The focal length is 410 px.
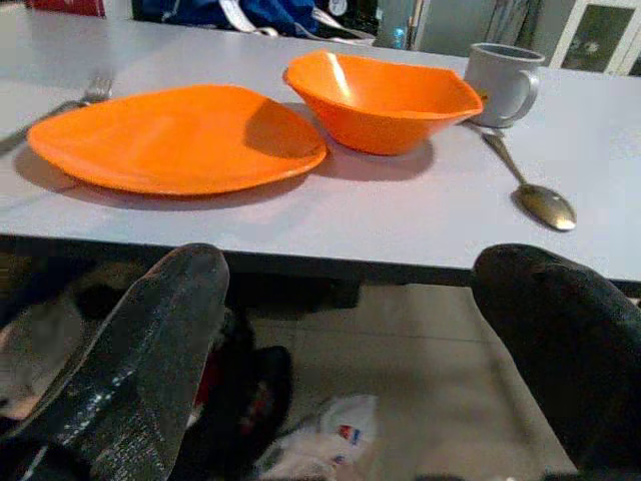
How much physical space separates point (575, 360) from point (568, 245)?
24.1cm

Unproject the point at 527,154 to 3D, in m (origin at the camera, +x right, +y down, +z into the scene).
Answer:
(0.208, -0.082, 0.409)

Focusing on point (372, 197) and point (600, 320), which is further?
point (372, 197)

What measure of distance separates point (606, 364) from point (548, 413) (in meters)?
0.021

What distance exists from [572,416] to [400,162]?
30.8cm

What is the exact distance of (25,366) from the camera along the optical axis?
635mm

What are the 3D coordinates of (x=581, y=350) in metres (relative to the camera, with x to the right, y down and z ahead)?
(0.044, 0.019, 0.068)

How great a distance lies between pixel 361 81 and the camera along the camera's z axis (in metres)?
0.440

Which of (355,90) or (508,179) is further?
(355,90)

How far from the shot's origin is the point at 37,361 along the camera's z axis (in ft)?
2.104

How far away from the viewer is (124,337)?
0.201 feet

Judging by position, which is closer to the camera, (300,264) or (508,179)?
(300,264)

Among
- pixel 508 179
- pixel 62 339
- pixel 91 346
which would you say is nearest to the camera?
pixel 91 346

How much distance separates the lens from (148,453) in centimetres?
6.2

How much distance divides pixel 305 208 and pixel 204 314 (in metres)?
0.200

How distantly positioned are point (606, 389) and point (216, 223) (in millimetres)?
221

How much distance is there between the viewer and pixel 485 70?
1.470ft

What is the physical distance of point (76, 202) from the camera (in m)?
0.255

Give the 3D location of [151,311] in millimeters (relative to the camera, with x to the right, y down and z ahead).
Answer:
(-28, 12, 67)

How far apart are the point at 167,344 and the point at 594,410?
0.234ft

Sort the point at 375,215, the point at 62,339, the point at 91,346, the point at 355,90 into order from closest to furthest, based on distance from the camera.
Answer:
the point at 91,346
the point at 375,215
the point at 355,90
the point at 62,339

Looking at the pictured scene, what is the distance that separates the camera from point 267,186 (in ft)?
0.983

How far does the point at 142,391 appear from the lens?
2.32 inches
